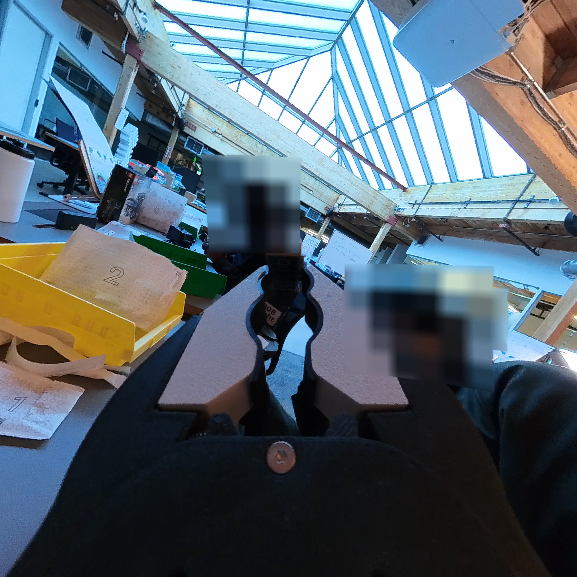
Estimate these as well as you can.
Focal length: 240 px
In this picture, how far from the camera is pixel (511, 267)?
187.5 in.

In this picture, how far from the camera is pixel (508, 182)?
180.7 in.

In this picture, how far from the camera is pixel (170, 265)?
23.0 in.

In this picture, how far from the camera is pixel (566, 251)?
164.8 in.

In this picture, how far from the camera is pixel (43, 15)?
159.6 in.

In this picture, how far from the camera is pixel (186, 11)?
192.4 in.

